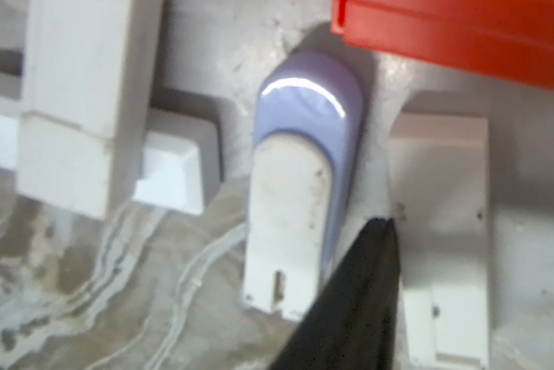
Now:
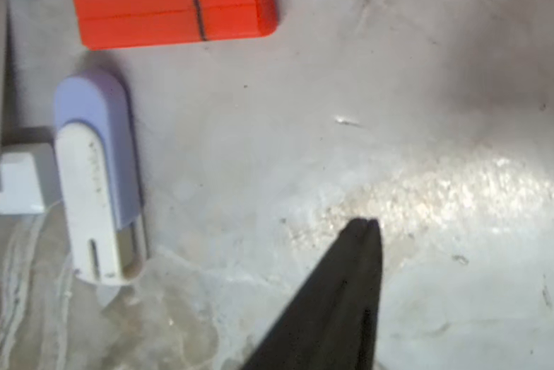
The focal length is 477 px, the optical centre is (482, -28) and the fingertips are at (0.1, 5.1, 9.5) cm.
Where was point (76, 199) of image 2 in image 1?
[270, 225]
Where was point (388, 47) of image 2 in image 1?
out of view
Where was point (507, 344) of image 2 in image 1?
out of view
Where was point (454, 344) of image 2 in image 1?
out of view
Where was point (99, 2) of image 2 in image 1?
out of view
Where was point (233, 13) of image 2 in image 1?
out of view
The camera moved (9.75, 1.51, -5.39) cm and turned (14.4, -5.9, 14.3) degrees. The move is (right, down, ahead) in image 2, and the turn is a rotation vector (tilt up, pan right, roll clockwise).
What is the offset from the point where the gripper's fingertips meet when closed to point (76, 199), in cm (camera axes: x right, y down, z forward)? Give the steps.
In image 1: (270, 225)
Lens distortion: small
Without the rotation = (270, 225) rotated by (-14.4, 5.9, -14.3) degrees = (385, 442)
Parallax in x = 385 - 76 = 309 px
Pixels from centre = 385 - 482 = -97 px
Depth = (focal length * move right - pixels from centre * move ahead) / parallax = (477 * 9.75 - (-97) * (-5.39)) / 309 = (4650.75 - 522.83) / 309 = 4127.92 / 309 = 13.4 cm
Right of the camera ~ -11.5 cm
Down from the camera ~ 6.0 cm
Offset = (right, down, depth) - fingertips = (-11.5, 6.0, 13.4) - (0.1, 5.1, 9.5) = (-11.6, 0.9, 3.9) cm
Is that point where the fingertips would close? no
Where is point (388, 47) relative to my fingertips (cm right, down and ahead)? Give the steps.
In image 1: out of view, so can't triangulate
Depth ~ 12.2 cm
Right of the camera = (x - centre x) * depth / focal length = (388 - 482) * 12.2 / 477 = -2.4 cm
Down from the camera = (y - centre y) * depth / focal length = (47 - (-28)) * 12.2 / 477 = 1.9 cm
Offset = (right, down, depth) - fingertips = (-2.4, 1.9, 12.2) - (0.1, 5.1, 9.5) = (-2.5, -3.2, 2.7) cm
Is that point where the fingertips would close? no
